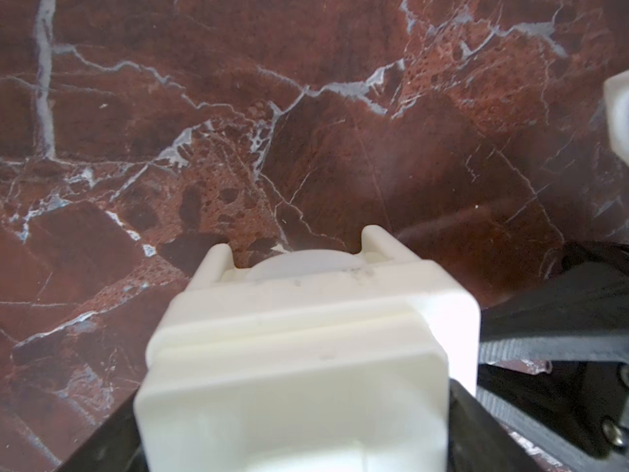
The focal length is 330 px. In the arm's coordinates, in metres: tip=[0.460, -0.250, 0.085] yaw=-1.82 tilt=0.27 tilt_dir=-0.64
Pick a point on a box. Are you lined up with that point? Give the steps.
Box: pixel (291, 352)
Going straight down, the gripper lands at: (301, 397)
Gap right in the picture ≈ -0.003 m
Gap up in the picture ≈ 0.022 m
Picture right, in the arm's axes = (cos(yaw), sin(yaw)) = (cos(-1.82), sin(-1.82)) = (-0.247, -0.969)
Picture up, in the arm's axes = (-sin(yaw), cos(yaw)) = (0.969, -0.247)
Move = gap right * picture right + gap up * picture up = -0.003 * (-0.247, -0.969) + 0.022 * (0.969, -0.247) = (0.022, -0.003) m
New position = tip + move = (0.460, -0.250) + (0.022, -0.003) = (0.482, -0.253) m
Length of the move = sqrt(0.022^2 + (-0.003)^2) = 0.022 m
Lined up (within 0.02 m)? 0.022 >= 0.02, so no
